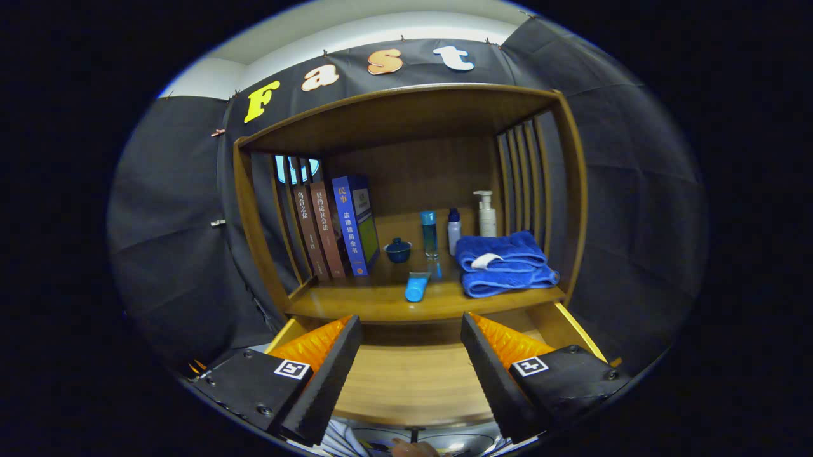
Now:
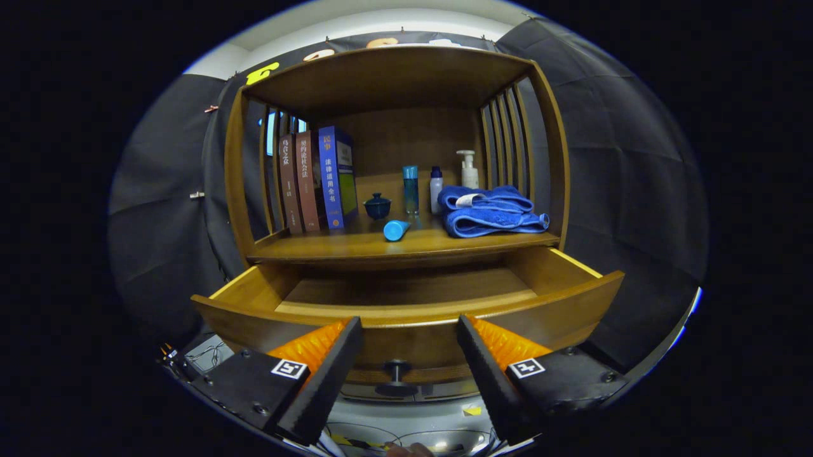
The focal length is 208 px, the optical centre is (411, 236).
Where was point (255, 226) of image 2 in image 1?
[280, 251]
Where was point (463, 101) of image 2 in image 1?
[479, 132]
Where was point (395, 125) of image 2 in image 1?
[409, 161]
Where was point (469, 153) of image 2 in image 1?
[486, 194]
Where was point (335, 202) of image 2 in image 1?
[358, 253]
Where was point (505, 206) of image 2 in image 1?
[518, 266]
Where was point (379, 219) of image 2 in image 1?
[400, 263]
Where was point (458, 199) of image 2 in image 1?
[474, 262]
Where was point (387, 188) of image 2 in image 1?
[406, 229]
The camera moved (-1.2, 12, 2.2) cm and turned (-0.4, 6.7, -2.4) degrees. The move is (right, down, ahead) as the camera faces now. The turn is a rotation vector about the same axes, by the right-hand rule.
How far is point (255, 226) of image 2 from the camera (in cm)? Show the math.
Same point in image 1: (280, 251)
Lens distortion: too large to triangulate
Depth by eye ≈ 91.9 cm
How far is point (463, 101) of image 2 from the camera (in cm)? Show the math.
Same point in image 1: (479, 132)
Lens distortion: too large to triangulate
Depth by eye ≈ 44.1 cm
